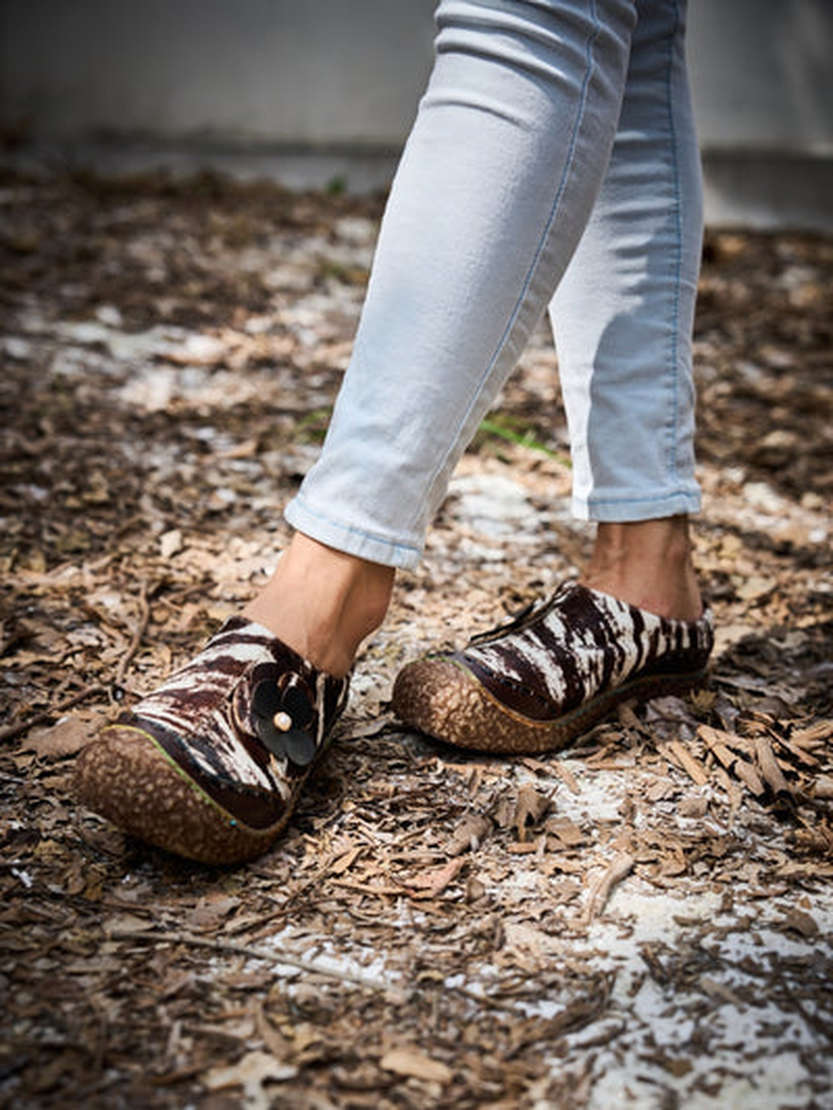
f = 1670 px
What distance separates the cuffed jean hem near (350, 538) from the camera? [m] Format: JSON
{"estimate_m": 1.104}
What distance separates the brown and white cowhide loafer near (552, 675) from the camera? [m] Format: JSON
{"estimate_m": 1.240}
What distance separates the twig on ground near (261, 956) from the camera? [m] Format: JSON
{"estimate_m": 1.037}
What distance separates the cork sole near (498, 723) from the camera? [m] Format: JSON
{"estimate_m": 1.224}
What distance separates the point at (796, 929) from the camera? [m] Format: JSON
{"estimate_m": 1.063}
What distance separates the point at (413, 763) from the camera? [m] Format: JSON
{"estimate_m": 1.245}
